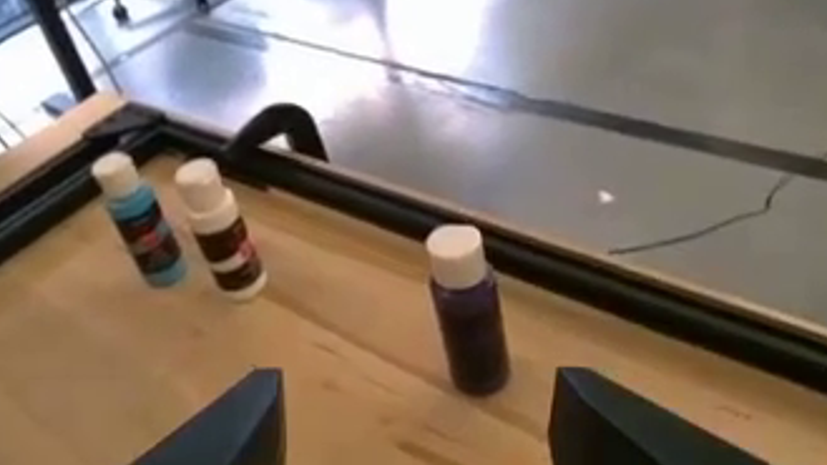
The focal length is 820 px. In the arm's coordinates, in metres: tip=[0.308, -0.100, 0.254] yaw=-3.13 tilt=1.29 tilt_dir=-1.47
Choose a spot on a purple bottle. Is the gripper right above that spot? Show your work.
Purple bottle: at (463, 280)
Spot straight below the gripper: below the image
Offset right in the image ≈ -0.008 m
Offset up in the image ≈ 0.234 m
Image right, in the arm's axes = (cos(yaw), sin(yaw)) = (cos(-3.13), sin(-3.13)) = (-1.000, -0.012)
Image up, in the arm's axes = (-sin(yaw), cos(yaw)) = (0.012, -1.000)
Move = offset right * image right + offset up * image up = -0.008 * (-1.000, -0.012) + 0.234 * (0.012, -1.000) = (0.011, -0.234) m
Goal = tip + move = (0.308, -0.100) + (0.011, -0.234) = (0.319, -0.334) m
Length of the move = sqrt(0.011^2 + (-0.234)^2) = 0.234 m
Lined up (within 0.02 m)? 0.234 >= 0.02, so no
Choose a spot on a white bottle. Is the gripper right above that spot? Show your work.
White bottle: at (217, 222)
Spot straight below the gripper: below the image
Offset right in the image ≈ -0.158 m
Offset up in the image ≈ 0.350 m
Image right, in the arm's axes = (cos(yaw), sin(yaw)) = (cos(-3.13), sin(-3.13)) = (-1.000, -0.012)
Image up, in the arm's axes = (-sin(yaw), cos(yaw)) = (0.012, -1.000)
Move = offset right * image right + offset up * image up = -0.158 * (-1.000, -0.012) + 0.350 * (0.012, -1.000) = (0.162, -0.348) m
Goal = tip + move = (0.308, -0.100) + (0.162, -0.348) = (0.470, -0.448) m
Length of the move = sqrt(0.162^2 + (-0.348)^2) = 0.384 m
Lined up (within 0.02 m)? 0.384 >= 0.02, so no
